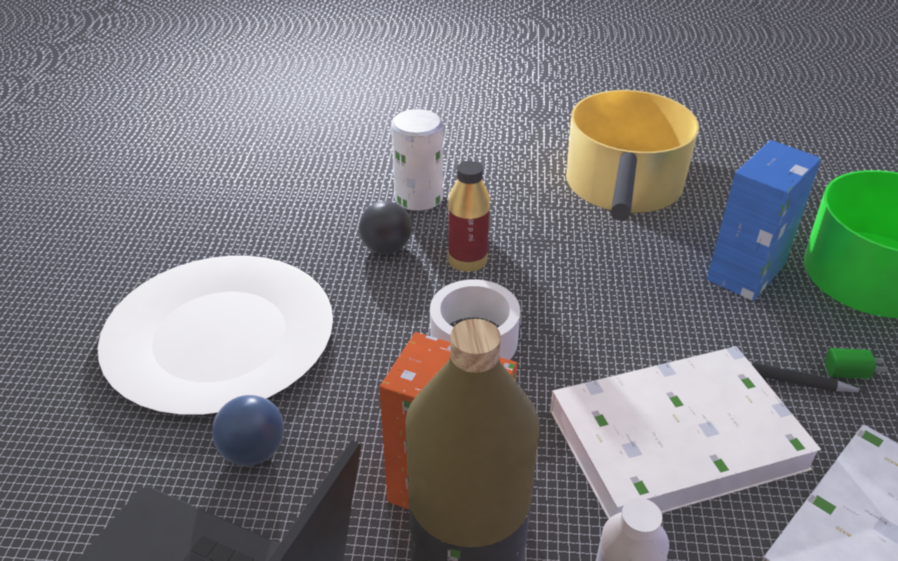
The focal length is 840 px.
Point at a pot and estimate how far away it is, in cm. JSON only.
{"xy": [634, 132], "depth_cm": 123.3}
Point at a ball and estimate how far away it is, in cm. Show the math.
Pixel: (248, 430)
Edges: (212, 430), (283, 430)
Span in the image = 283 - 212 = 71 px
True span ~ 6.4 cm
Depth = focal length * true span / span in the image = 840 * 6.4 / 71 = 75.7 cm
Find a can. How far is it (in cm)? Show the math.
Pixel: (418, 159)
Edges: (417, 109), (417, 211)
Span in the image = 211 - 109 = 102 px
True span ~ 13.3 cm
Depth = focal length * true span / span in the image = 840 * 13.3 / 102 = 109.5 cm
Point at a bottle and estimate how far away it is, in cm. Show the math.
Pixel: (471, 455)
Edges: (406, 440), (537, 440)
Span in the image = 537 - 406 = 131 px
True span ~ 8.4 cm
Depth = focal length * true span / span in the image = 840 * 8.4 / 131 = 53.9 cm
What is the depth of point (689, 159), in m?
1.126
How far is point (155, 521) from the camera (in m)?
0.746
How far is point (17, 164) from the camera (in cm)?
121.4
